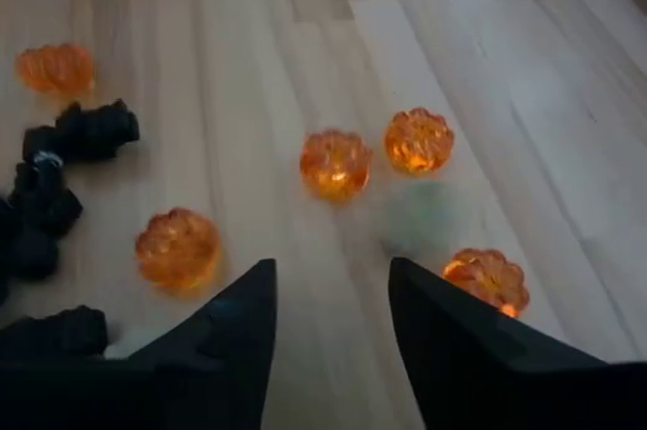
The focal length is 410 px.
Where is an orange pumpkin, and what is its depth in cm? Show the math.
Pixel: (54, 66)
Endpoints: (55, 46), (55, 91)
Size in pixels = 91 - 46 = 45 px
Real size ≈ 1.6 cm
Depth = focal length × real size / size in pixels = 410 × 1.6 / 45 = 14.6 cm
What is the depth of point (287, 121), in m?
0.145
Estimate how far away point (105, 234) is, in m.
0.121
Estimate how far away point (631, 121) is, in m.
0.158
